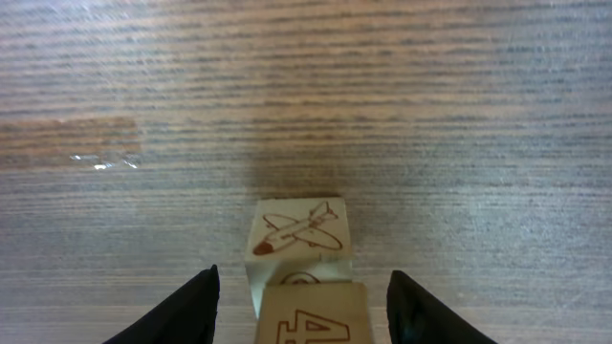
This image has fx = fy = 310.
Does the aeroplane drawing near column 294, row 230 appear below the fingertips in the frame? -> No
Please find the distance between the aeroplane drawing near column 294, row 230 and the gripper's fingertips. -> Roughly 18 mm
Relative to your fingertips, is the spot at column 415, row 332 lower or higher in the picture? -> Lower
